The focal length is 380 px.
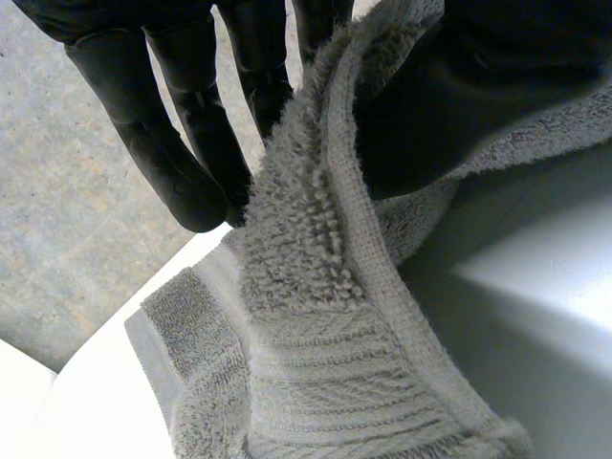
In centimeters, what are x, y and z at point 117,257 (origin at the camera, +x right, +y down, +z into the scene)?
(-31.8, 4.2, 62.5)

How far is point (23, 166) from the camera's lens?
21.86 inches

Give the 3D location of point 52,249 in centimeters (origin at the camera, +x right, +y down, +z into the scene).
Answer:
(-40.4, 2.6, 59.0)

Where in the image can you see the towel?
(306,316)

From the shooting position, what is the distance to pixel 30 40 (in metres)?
0.530

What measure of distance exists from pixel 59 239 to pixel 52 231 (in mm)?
16

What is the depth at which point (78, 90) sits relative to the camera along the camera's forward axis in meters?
0.561

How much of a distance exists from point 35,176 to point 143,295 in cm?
24.3

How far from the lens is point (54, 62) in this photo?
1.786ft

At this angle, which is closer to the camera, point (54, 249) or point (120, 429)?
point (120, 429)

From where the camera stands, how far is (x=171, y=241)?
0.651m

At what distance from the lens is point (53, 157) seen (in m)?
0.567

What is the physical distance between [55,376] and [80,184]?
0.314 m

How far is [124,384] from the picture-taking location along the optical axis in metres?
0.417

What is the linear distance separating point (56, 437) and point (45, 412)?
10.8 centimetres

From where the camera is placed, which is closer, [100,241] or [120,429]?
[120,429]

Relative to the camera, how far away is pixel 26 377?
21.64 inches

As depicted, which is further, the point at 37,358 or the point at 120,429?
the point at 37,358
